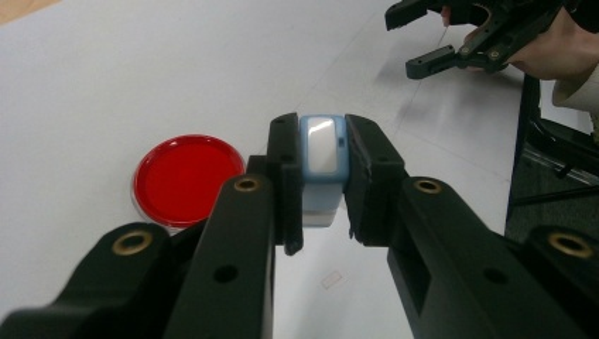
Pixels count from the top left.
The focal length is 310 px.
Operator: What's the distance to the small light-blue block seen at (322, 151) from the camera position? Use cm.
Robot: Estimated at 10.4 centimeters.
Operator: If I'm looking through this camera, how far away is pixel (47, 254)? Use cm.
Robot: The depth is 18.9 centimeters.
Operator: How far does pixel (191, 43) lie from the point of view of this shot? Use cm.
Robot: Close to 32.0 centimeters.
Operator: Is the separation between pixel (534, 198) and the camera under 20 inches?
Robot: No.
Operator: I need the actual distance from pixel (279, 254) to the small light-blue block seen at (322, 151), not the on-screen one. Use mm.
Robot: Straight line: 124 millimeters.
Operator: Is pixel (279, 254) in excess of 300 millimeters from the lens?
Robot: No.
